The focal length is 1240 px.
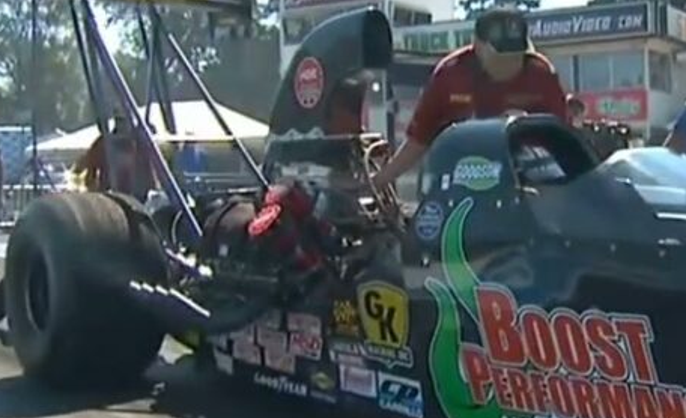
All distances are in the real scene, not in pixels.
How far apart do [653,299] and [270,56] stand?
254 ft

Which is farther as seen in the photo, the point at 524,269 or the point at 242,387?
the point at 242,387

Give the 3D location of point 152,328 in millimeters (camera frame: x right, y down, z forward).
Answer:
(-988, 626, 6704)

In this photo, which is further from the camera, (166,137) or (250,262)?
(166,137)

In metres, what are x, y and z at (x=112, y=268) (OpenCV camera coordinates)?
(-1.17, 0.30, 6.56)

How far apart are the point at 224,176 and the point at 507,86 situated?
9.60 ft

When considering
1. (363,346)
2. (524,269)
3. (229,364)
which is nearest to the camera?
(524,269)

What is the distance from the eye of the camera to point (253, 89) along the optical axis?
77.6m

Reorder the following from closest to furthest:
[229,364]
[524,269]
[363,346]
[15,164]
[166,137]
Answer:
[524,269], [363,346], [229,364], [166,137], [15,164]

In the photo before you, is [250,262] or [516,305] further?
[250,262]

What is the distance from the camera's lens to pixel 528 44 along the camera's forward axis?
18.4ft

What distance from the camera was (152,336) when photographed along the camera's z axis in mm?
6737

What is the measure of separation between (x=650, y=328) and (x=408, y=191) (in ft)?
6.28

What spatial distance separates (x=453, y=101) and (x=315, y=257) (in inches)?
37.0

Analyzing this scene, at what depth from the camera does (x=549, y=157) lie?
4.66 m

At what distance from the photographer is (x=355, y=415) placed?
555 centimetres

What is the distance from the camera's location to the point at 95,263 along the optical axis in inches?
257

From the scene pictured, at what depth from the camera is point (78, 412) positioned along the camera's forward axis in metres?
6.13

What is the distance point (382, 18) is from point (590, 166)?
1.94 m

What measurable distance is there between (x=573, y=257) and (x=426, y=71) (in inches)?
162

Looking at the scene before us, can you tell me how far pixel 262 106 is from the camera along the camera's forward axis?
251ft

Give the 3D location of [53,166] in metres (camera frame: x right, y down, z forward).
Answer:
(-8.10, -1.23, 36.26)

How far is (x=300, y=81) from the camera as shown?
6.28m
